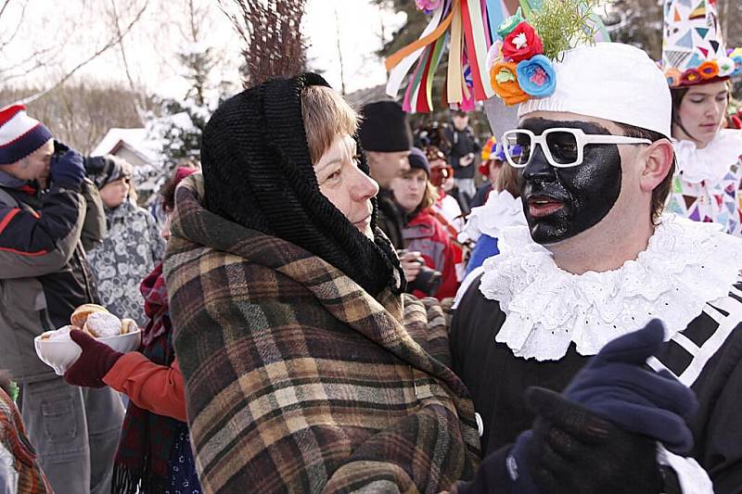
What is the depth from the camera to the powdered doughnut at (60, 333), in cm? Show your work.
Edges: (40, 338), (77, 327)
True size across the view ≈ 14.6 cm
Apparent size = √((77 - 40)² + (338 - 327)²) = 39 px
Focal length ≈ 690 px
Depth = focal length · true size / apparent size = 690 · 14.6 / 39 = 258.3 cm
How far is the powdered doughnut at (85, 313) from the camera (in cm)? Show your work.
Edges: (71, 324), (102, 306)
True size across the view ≈ 14.5 cm
Apparent size = √((102 - 71)² + (324 - 306)²) = 36 px
Depth = focal length · true size / apparent size = 690 · 14.5 / 36 = 277.9 cm
